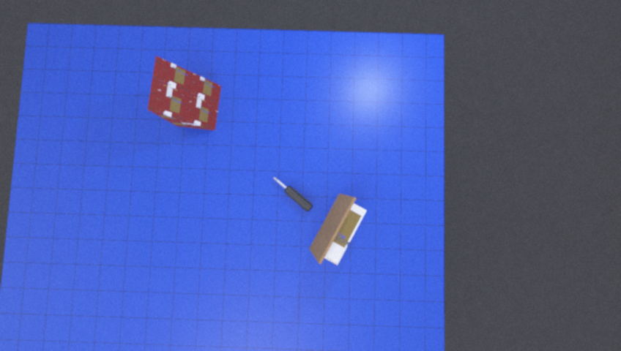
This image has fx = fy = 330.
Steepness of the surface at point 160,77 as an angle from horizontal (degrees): 58 deg
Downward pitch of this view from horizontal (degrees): 85 deg
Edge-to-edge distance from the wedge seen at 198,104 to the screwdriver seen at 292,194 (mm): 168 mm
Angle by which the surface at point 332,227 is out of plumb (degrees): 11 deg
